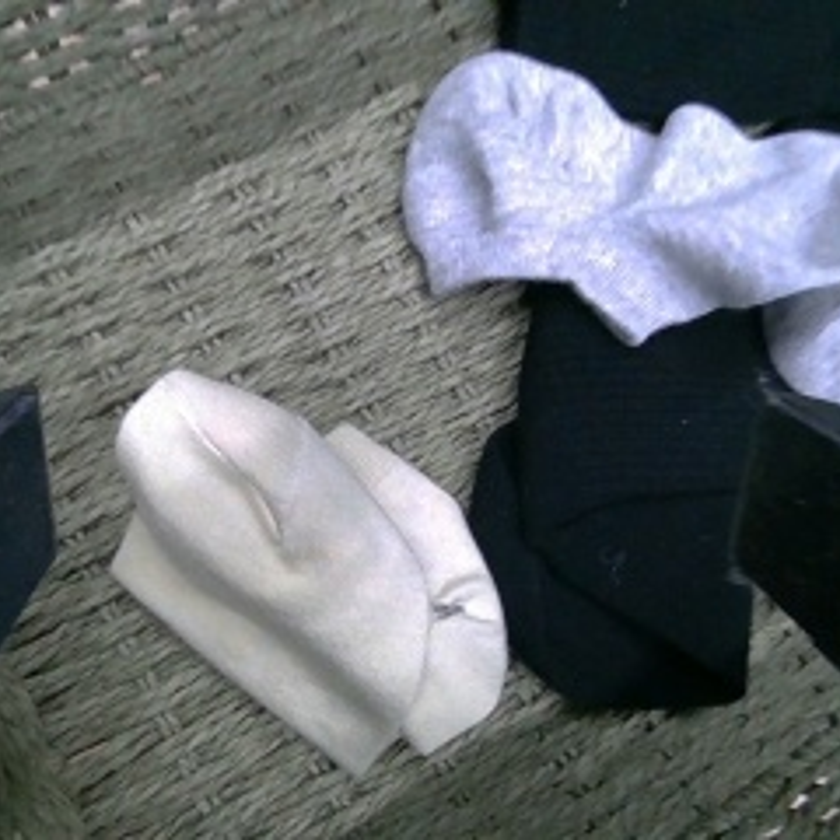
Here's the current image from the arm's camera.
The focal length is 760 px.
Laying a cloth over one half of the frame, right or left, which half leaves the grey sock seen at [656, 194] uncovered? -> left
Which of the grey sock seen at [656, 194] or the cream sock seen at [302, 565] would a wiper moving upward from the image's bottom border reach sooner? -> the cream sock
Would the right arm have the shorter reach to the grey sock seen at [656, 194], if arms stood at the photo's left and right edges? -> yes
